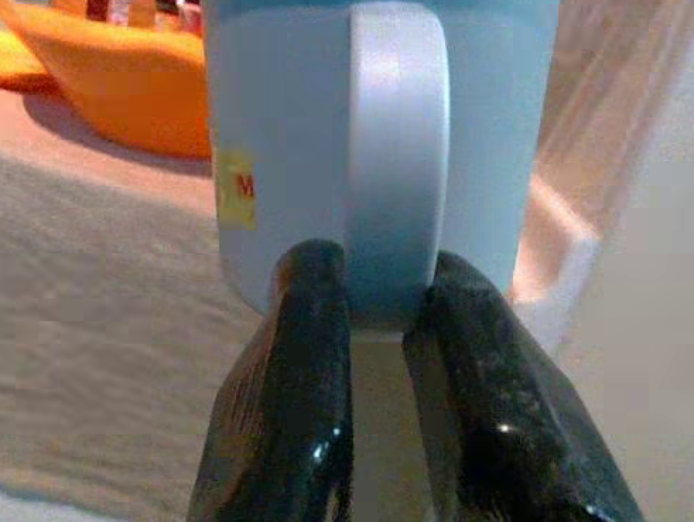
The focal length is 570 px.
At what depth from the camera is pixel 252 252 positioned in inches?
4.97

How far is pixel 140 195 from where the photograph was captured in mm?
243

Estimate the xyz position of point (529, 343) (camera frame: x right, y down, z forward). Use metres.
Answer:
(0.022, 0.010, 0.072)

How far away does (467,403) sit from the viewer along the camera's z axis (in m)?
0.07

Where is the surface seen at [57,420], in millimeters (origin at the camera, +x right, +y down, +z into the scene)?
(-147, 81, 294)

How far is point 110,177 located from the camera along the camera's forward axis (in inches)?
10.02

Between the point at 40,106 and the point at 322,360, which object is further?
the point at 40,106

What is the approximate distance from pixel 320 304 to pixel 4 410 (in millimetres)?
290

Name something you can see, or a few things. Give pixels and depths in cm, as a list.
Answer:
- blue mug (361, 103): 8.0 cm

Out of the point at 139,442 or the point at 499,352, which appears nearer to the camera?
the point at 499,352

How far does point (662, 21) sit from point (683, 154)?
0.240 ft

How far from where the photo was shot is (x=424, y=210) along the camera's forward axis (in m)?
0.08

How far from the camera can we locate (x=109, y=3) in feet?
2.12

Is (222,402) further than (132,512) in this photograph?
No

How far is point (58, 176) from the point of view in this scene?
0.24 m

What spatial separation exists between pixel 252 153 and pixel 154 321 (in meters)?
0.17

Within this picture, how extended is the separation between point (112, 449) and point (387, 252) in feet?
0.87

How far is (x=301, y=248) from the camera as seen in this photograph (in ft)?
0.31
